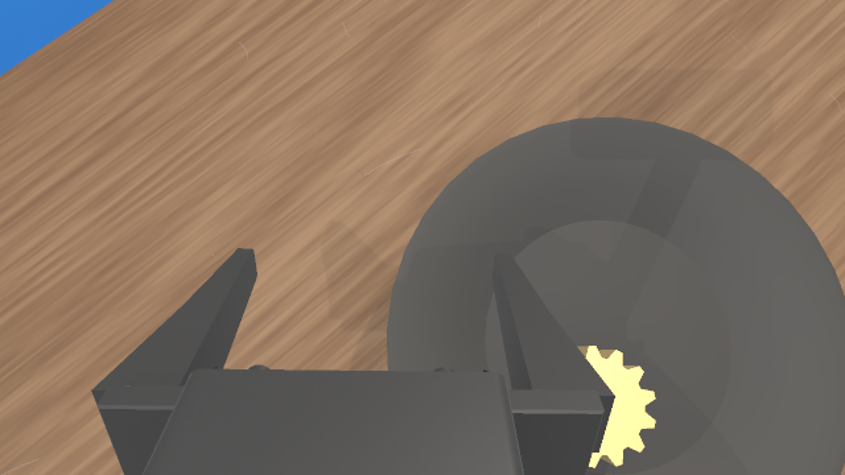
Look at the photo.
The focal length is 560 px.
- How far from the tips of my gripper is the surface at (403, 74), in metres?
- I'd put it at 0.097 metres.
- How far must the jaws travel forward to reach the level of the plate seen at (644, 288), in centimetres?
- 3.0 centimetres in the pointing direction.
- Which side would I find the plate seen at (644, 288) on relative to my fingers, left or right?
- Right, judging by the image.
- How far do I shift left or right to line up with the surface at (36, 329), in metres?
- It's 0.126 metres to the left.
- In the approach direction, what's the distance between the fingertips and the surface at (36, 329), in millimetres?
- 17 millimetres along the approach axis.
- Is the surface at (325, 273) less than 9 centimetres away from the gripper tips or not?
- yes
